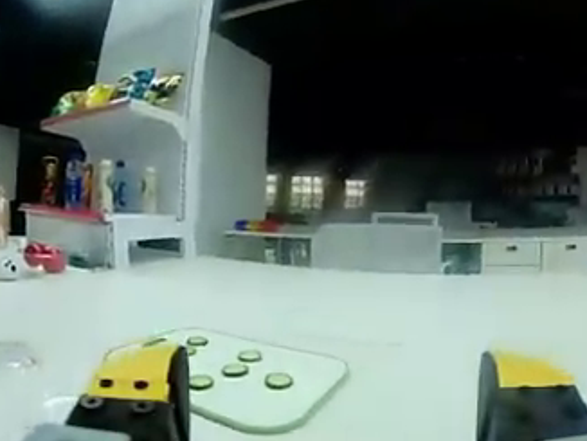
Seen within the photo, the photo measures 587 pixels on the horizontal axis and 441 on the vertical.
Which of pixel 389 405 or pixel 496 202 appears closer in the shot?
pixel 389 405

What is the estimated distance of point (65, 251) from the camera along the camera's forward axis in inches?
46.89

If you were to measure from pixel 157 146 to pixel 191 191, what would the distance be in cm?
22.4

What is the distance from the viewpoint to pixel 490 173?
3.568 metres

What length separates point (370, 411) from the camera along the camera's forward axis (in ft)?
1.142

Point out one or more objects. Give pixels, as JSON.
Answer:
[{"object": "dish", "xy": [6, 355]}]

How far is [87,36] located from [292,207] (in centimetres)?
310.0

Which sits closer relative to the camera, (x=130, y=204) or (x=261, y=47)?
(x=130, y=204)

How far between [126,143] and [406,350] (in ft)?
4.480

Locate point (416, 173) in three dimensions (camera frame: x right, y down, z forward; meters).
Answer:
(1.309, -0.486, 3.871)

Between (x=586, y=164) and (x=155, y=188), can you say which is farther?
(x=586, y=164)

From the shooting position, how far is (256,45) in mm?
3961

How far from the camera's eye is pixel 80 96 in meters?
1.366

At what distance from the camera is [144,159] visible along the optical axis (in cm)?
141.8

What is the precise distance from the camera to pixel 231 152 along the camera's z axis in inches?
144.10

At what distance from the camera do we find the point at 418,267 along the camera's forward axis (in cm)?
114.8

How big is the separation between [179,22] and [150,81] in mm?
372

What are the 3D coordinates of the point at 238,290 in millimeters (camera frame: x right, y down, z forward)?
(-135, 172, 910)
